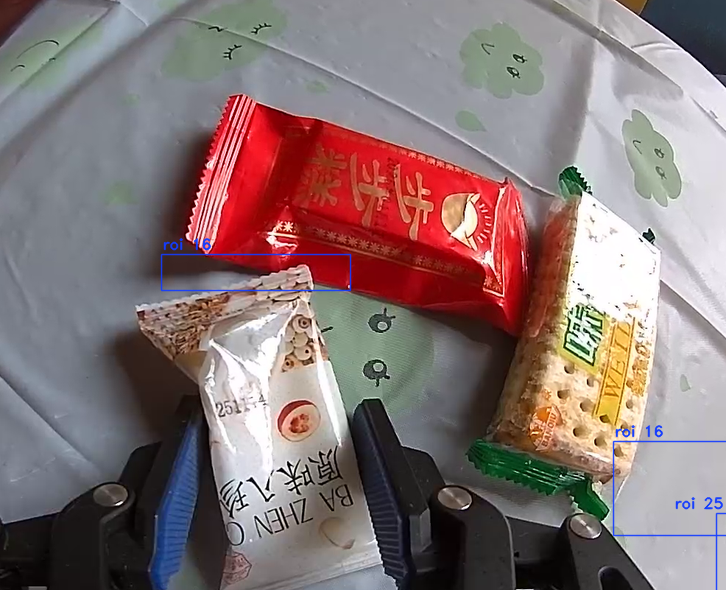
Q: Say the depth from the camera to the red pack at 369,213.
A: ~133 mm
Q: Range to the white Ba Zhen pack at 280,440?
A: ~107 mm
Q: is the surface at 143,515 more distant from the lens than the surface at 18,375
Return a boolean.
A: false
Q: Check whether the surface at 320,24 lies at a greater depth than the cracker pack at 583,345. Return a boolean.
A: true
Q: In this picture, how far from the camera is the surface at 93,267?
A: ~125 mm
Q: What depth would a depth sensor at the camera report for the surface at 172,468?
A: ~81 mm
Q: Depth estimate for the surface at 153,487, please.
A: ~74 mm
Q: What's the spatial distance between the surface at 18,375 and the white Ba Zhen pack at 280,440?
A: ~85 mm
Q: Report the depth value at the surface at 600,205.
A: ~146 mm
